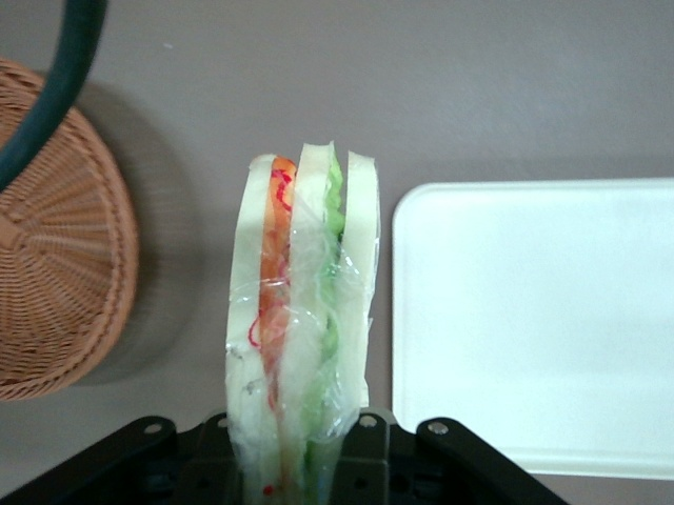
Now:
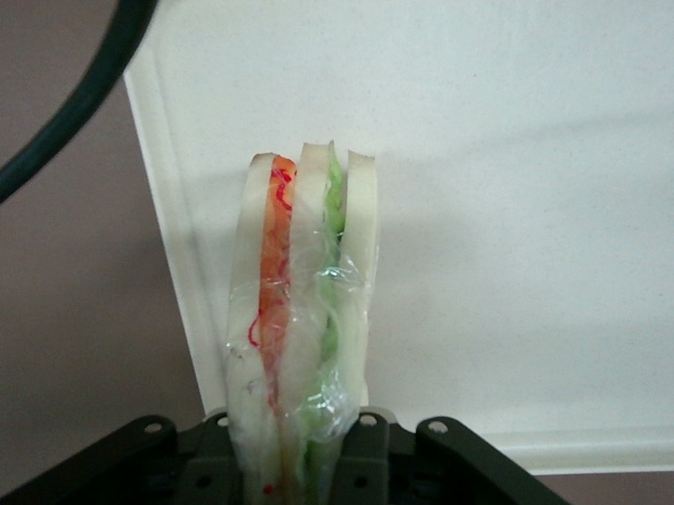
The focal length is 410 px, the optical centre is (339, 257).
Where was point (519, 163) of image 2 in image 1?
[599, 298]
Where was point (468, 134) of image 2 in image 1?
[573, 279]
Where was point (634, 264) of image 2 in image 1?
[656, 359]
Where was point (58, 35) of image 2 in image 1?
hidden
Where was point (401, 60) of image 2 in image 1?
[543, 238]
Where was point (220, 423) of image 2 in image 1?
on the gripper
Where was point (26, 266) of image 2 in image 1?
hidden
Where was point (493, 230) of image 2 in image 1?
[579, 332]
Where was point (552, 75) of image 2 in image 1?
[622, 256]
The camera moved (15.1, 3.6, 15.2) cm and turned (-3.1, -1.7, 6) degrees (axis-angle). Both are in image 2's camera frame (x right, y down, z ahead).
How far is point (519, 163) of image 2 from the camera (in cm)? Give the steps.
In image 1: (599, 298)
Lens distortion: small
With the camera's turn undone = (599, 298) rotated by (3.1, 1.7, -6) degrees = (618, 248)
Shift in x = 618 − 519 = 99 px
Pixels from centre = 618 − 339 = 279 px
Depth = (focal length × move right − pixels from centre × move ahead) ÷ shift = (410 × 15.1 − 279 × 15.2) ÷ 99 = (6191 − 4240.8) ÷ 99 = 1950.2 ÷ 99 = 19.7 cm
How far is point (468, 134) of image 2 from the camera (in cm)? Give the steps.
In image 1: (573, 279)
Lens distortion: small
With the camera's turn undone = (573, 279) rotated by (3.1, 1.7, -6) degrees = (589, 231)
Shift in x = 589 − 468 = 121 px
Pixels from centre = 589 − 339 = 250 px
Depth = (focal length × move right − pixels from centre × move ahead) ÷ shift = (410 × 15.1 − 250 × 15.2) ÷ 121 = (6191 − 3800) ÷ 121 = 2391 ÷ 121 = 19.8 cm
